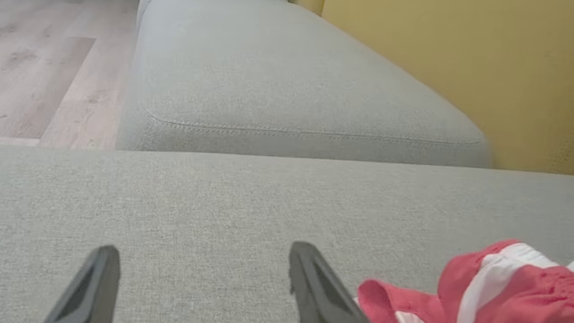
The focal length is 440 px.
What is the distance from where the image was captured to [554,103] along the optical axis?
2.291ft

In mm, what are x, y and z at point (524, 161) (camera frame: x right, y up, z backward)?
(353, -3, -735)

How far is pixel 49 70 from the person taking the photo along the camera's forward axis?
1664mm

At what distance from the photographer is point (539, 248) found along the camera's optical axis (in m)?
0.351

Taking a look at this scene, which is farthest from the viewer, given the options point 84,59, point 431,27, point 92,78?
point 84,59

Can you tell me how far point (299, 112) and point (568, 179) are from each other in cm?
31.9

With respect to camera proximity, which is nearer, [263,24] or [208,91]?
[208,91]

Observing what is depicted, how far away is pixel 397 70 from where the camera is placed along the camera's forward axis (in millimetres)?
960

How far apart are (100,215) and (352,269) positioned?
17.6 cm

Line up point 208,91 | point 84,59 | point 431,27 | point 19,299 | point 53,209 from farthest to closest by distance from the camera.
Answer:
point 84,59 → point 431,27 → point 208,91 → point 53,209 → point 19,299

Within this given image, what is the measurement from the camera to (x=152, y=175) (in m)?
0.365

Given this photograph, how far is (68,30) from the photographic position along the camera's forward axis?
2.245 metres

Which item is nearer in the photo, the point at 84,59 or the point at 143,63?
the point at 143,63

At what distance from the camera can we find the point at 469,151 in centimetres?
71.3

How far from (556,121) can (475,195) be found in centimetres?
35.4

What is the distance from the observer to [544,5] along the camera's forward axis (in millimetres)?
737

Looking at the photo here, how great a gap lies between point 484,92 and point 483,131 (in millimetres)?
67

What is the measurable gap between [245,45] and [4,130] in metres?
0.798

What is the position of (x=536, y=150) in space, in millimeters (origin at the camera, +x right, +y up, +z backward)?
(362, 13, -721)

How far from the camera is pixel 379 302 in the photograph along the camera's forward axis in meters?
0.236

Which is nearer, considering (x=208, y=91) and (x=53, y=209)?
(x=53, y=209)

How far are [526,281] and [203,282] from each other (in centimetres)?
15.7

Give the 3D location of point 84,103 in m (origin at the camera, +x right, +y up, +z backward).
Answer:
(-0.691, 0.207, -1.431)
